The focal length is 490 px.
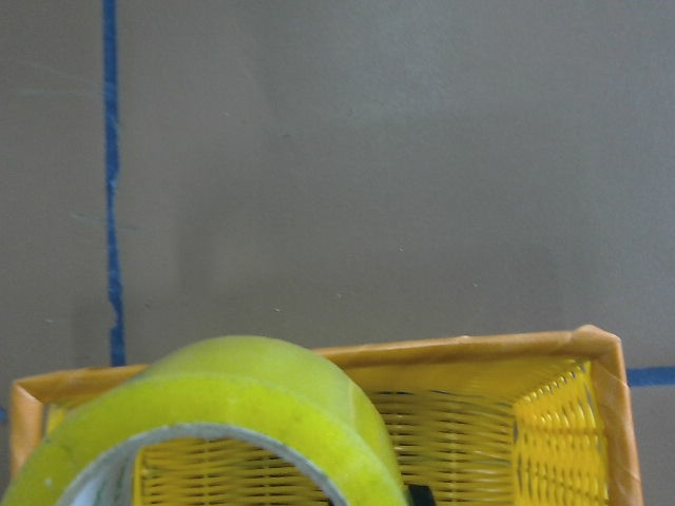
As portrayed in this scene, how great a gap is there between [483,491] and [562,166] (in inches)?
8.04

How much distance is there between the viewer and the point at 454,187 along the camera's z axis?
32.0 centimetres

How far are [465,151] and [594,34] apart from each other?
0.108 metres

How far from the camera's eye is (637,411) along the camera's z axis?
0.936 ft

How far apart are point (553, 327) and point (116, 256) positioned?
311 mm

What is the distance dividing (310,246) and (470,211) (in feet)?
0.360

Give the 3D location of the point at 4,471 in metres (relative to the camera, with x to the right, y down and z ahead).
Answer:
(-0.257, 0.169, 0.372)

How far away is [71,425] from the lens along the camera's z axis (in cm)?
11.2

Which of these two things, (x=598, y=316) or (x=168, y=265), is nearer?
(x=598, y=316)

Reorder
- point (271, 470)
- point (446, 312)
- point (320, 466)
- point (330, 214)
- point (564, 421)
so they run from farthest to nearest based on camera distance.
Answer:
point (330, 214) → point (446, 312) → point (271, 470) → point (564, 421) → point (320, 466)

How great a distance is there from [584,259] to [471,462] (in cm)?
14.1

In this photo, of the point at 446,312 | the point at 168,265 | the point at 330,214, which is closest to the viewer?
the point at 446,312

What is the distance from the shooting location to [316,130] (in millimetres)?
344

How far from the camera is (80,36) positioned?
0.395 m

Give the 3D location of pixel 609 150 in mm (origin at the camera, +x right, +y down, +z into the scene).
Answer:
(168, -63, 302)

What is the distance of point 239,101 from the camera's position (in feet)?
1.178

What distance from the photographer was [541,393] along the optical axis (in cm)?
27.2

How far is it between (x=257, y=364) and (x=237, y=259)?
235mm

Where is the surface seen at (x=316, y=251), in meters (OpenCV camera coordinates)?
(-0.015, 0.000, 0.336)

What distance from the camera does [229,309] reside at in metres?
0.346

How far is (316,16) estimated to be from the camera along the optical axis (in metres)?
0.352

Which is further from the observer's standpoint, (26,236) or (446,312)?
(26,236)
